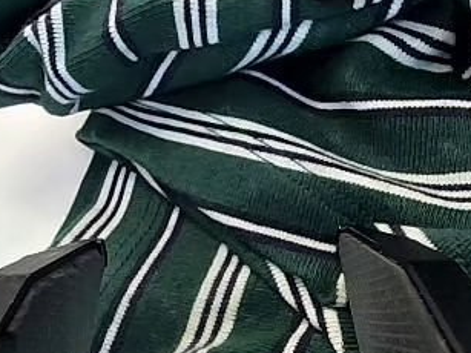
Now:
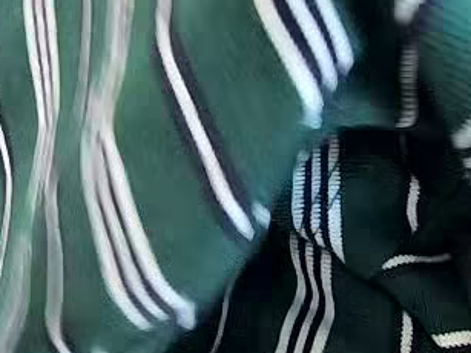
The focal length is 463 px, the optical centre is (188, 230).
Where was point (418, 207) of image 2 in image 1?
moved
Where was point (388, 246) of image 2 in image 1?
moved
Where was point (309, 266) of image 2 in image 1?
moved
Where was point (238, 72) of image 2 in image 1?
moved
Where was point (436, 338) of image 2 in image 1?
moved
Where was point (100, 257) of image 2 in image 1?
moved
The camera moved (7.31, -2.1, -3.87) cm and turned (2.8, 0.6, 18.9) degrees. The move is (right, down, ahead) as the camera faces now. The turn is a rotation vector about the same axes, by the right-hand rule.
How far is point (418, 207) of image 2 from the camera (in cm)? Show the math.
Match in image 1: it moved, so can't triangulate
Depth by eye ≈ 8.9 cm
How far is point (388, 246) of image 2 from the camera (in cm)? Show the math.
Match in image 1: it moved, so can't triangulate
Depth by eye ≈ 9.3 cm
